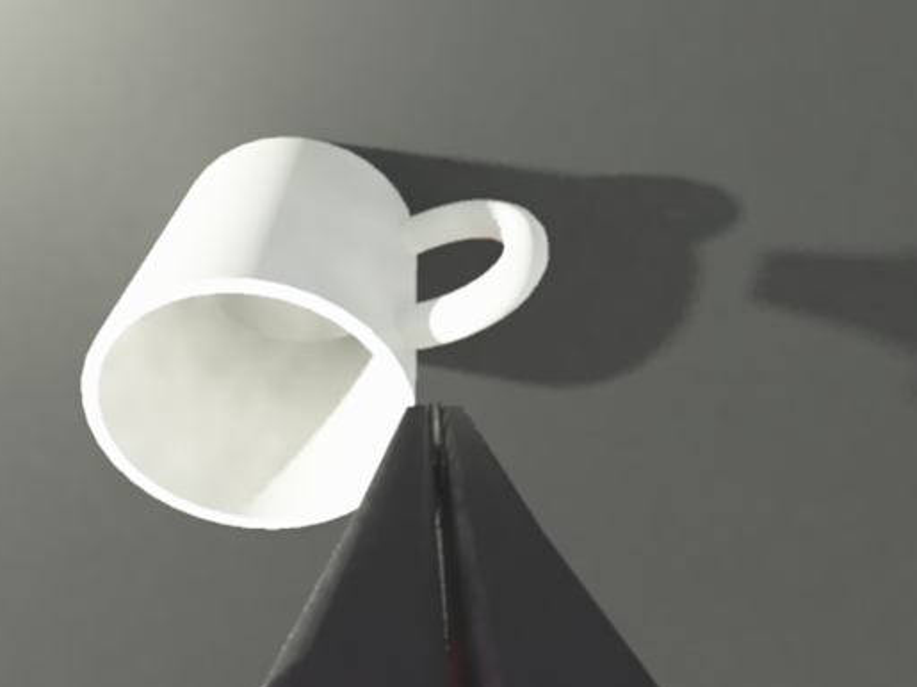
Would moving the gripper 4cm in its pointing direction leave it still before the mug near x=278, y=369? Yep
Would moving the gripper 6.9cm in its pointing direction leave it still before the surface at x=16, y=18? Yep
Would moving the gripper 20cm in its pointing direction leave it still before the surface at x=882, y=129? Nope
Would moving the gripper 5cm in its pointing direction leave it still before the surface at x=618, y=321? Yep
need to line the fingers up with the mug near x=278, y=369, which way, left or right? left
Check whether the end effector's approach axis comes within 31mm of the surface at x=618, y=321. Nope
